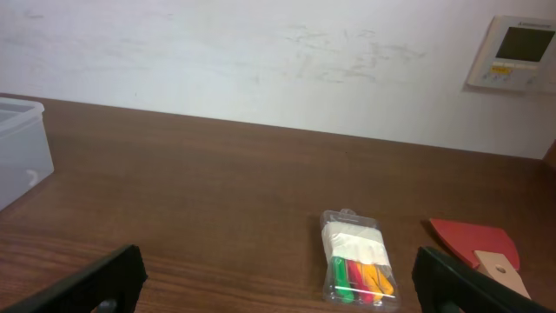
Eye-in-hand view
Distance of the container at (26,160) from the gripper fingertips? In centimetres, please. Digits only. 39.7
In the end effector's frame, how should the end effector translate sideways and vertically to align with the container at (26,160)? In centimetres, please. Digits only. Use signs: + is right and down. (-30.9, 7.7)
